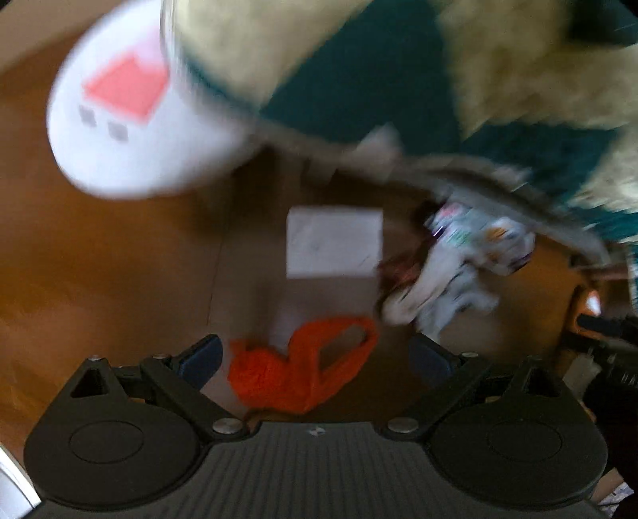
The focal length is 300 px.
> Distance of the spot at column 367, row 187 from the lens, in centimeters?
Approximately 39.7cm
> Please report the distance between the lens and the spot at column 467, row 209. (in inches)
Approximately 13.6in
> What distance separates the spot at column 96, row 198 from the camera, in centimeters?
Approximately 34.6cm
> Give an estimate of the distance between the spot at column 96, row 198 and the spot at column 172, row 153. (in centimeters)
Approximately 26.0cm
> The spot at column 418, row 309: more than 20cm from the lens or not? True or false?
True
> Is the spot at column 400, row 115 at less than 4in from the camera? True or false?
False
